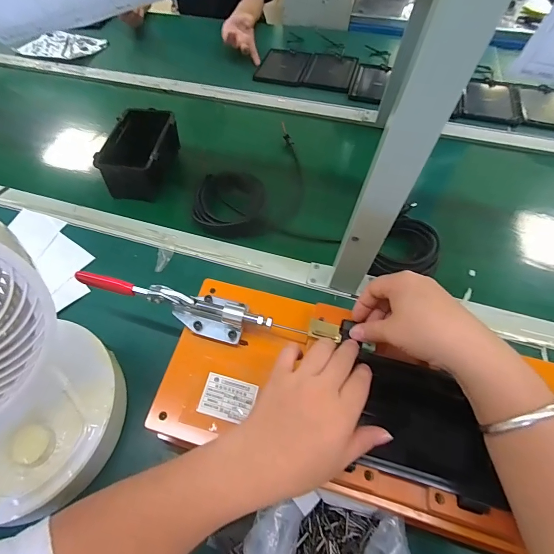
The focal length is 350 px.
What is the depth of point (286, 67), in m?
0.90
